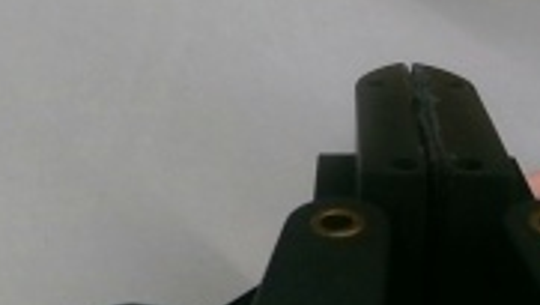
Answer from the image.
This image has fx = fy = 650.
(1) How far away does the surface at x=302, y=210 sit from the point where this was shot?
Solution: 7.7 cm
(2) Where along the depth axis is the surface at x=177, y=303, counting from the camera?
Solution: 13.8 cm
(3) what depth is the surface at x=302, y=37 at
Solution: 18.0 cm
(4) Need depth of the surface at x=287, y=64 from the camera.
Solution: 17.4 cm
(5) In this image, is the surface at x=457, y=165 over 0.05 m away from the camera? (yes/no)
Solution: yes
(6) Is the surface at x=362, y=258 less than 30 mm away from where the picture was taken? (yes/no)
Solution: no
